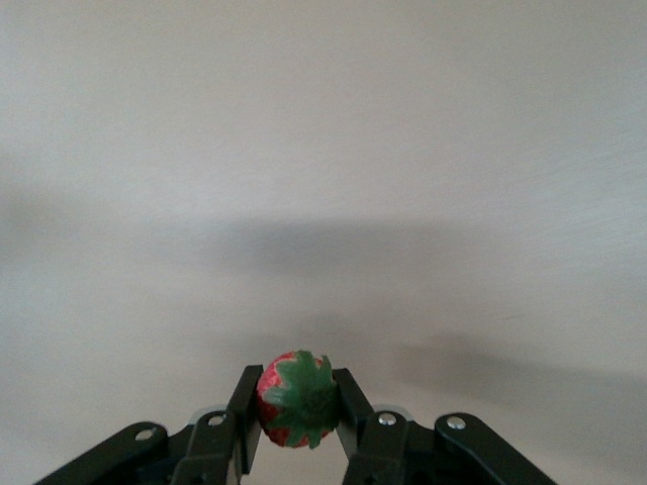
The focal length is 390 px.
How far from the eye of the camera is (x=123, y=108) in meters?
0.288

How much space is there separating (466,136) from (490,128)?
12 mm

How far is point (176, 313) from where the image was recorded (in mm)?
276

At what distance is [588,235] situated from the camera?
188 mm

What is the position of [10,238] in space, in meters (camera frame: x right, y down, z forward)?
(-0.275, -0.004, 0.338)

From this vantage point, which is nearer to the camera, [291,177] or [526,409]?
[526,409]

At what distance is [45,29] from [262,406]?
35.7 centimetres

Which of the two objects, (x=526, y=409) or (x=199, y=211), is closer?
(x=526, y=409)

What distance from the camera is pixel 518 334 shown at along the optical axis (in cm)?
20.0

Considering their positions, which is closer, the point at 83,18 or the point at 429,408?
the point at 429,408

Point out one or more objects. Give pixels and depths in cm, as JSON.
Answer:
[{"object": "strawberry", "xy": [296, 397], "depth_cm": 13.3}]

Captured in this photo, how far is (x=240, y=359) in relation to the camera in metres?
0.259

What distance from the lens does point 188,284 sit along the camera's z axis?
0.271 metres

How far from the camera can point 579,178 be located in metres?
0.188

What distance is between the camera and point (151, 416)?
0.287m

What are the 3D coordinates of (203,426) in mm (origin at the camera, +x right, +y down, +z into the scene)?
(-36, 53, 113)

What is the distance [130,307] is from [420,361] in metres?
0.212

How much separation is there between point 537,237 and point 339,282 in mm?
109
